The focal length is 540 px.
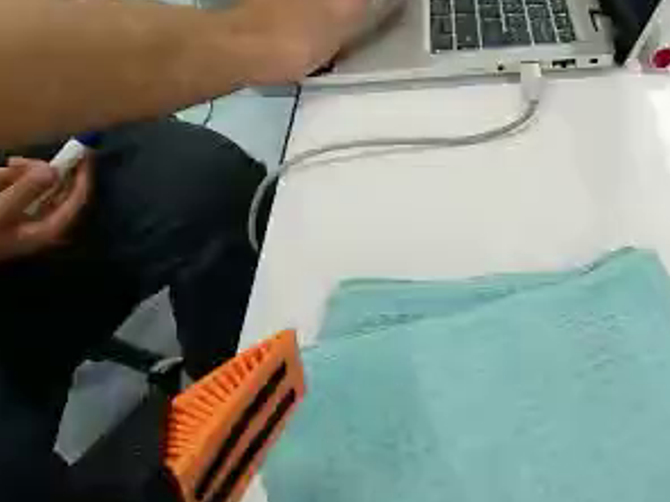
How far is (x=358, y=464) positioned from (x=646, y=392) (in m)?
0.119

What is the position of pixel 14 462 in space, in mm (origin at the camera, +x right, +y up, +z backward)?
(-257, -177, -560)

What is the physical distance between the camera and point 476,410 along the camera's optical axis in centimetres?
21.7

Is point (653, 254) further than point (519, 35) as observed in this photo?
No

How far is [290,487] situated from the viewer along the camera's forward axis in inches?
8.59

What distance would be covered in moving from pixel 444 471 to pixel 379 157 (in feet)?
0.622

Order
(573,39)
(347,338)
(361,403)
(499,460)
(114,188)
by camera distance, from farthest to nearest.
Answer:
1. (114,188)
2. (573,39)
3. (347,338)
4. (361,403)
5. (499,460)

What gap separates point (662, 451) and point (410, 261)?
14.8cm

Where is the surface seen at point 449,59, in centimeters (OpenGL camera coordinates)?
(7.5, 13.1, -36.0)

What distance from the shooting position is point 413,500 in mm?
203

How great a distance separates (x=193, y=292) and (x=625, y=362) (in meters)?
0.517

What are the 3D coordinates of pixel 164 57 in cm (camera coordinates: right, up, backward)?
(-9.4, 11.2, -34.9)

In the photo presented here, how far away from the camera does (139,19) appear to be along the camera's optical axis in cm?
34.5

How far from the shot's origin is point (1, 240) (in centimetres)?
56.7

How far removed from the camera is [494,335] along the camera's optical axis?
9.28 inches

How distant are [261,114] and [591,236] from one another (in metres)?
1.456

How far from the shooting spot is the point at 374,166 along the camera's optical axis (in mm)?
329

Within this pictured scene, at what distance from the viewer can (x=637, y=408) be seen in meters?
0.200

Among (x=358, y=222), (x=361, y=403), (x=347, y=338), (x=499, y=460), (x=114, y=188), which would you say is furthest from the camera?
(x=114, y=188)

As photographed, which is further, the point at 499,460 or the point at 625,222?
the point at 625,222

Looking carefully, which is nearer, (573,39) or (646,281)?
(646,281)

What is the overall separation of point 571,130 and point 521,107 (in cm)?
3.7

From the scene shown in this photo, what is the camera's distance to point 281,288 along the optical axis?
29.5cm
